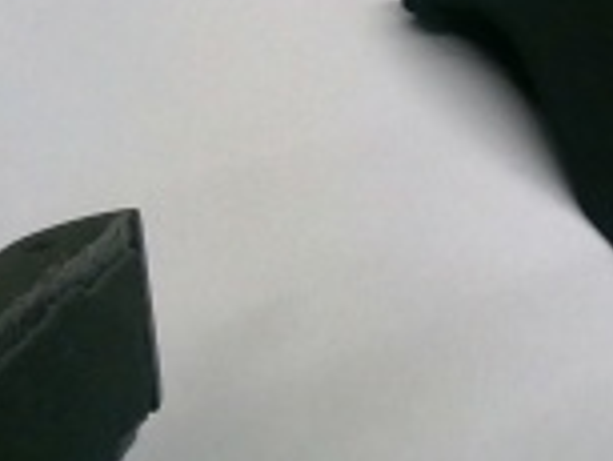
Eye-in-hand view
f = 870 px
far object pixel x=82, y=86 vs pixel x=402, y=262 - pixel x=82, y=86
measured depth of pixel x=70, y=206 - 20.4 centimetres
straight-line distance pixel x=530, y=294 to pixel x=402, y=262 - 3.0 centimetres
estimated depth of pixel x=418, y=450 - 16.8 centimetres
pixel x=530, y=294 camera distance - 19.3 centimetres
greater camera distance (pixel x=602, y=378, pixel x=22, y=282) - pixel x=602, y=378
